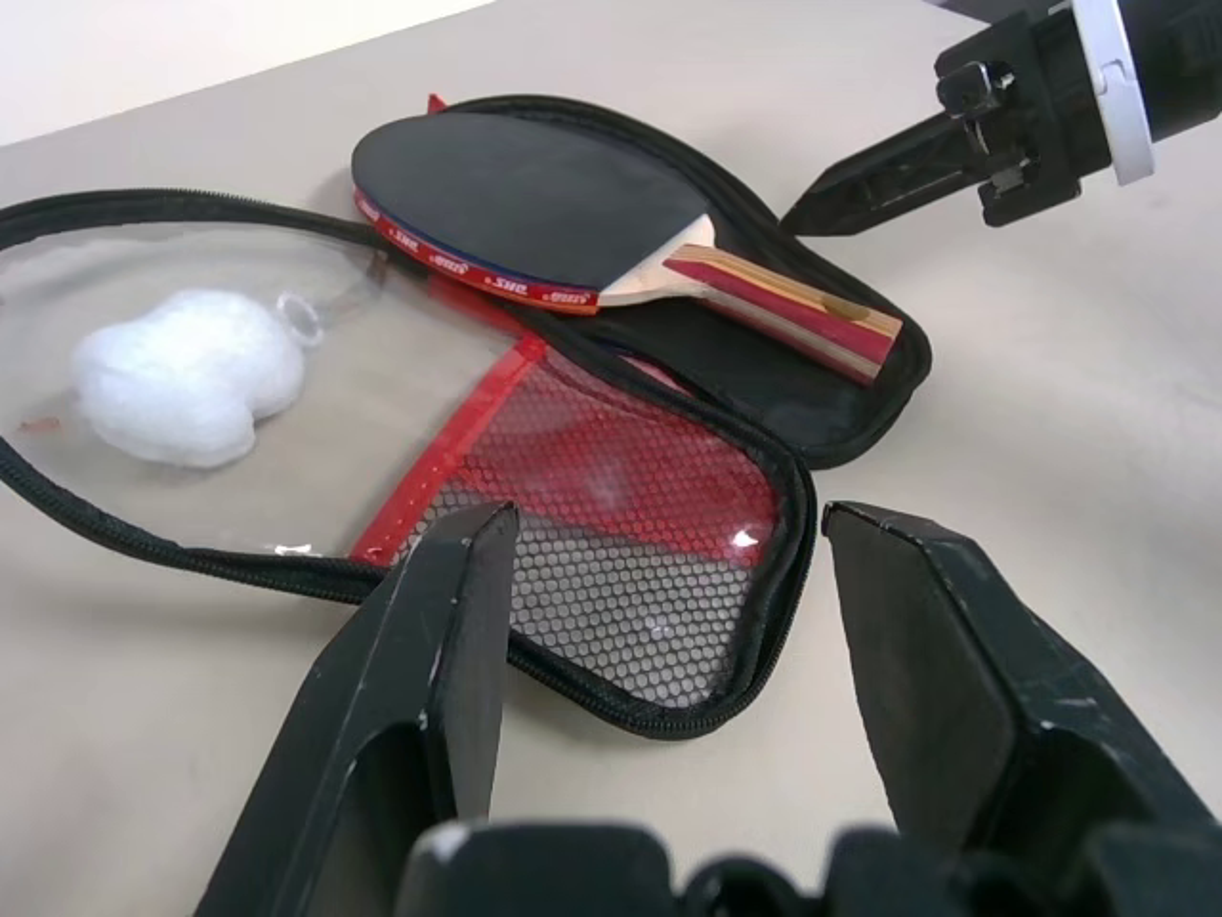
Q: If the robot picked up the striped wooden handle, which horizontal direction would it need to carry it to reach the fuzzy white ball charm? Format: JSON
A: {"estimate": "left"}
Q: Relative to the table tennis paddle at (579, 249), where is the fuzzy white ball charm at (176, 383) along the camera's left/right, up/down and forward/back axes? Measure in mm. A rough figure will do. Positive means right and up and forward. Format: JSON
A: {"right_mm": -100, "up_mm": -61, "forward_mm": -96}
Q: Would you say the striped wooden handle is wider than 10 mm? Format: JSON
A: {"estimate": true}
